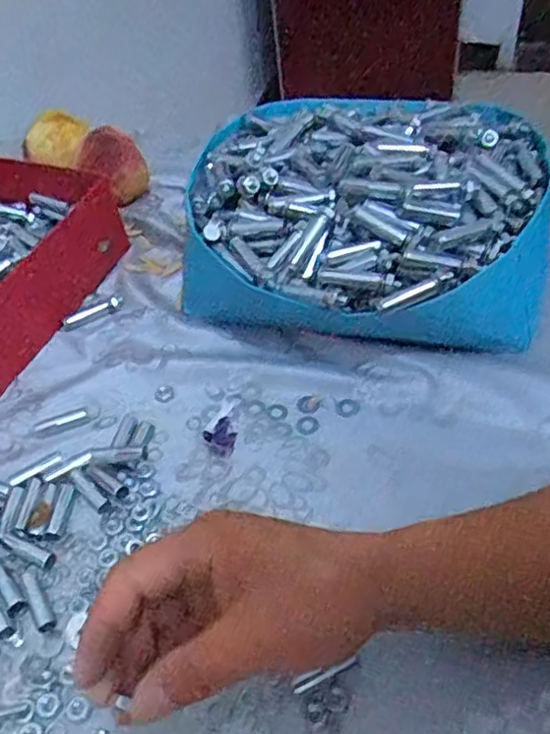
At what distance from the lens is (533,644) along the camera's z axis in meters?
0.340

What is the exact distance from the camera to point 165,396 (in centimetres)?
50.9

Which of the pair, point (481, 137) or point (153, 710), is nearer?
point (153, 710)

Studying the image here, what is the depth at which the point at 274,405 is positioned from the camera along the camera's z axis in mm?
495

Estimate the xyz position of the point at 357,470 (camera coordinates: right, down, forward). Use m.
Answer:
(0.057, 0.072, 0.460)

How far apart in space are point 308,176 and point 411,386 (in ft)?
0.573

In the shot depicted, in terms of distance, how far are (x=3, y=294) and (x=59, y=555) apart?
34.0 centimetres

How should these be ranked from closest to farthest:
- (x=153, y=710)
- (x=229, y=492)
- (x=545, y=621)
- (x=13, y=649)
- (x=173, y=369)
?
(x=153, y=710)
(x=545, y=621)
(x=13, y=649)
(x=229, y=492)
(x=173, y=369)

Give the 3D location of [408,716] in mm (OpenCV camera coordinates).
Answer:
(69, 179, 336)

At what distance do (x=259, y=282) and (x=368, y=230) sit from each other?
0.083 metres

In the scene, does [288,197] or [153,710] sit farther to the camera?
[288,197]

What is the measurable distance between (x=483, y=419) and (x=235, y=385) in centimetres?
18.4

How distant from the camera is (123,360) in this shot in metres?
0.534

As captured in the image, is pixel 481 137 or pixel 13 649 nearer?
pixel 13 649

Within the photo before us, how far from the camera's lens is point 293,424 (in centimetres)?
48.4

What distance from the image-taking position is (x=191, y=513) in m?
0.440

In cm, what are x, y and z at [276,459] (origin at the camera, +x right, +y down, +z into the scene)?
(0.1, 6.5, 46.6)

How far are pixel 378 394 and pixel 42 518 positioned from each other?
0.823ft

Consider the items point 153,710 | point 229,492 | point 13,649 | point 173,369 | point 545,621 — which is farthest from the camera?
point 173,369

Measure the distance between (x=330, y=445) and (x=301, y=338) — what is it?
0.103 m

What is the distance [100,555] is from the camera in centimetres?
41.9

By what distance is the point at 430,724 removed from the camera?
33.3cm

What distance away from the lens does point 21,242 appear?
0.583m
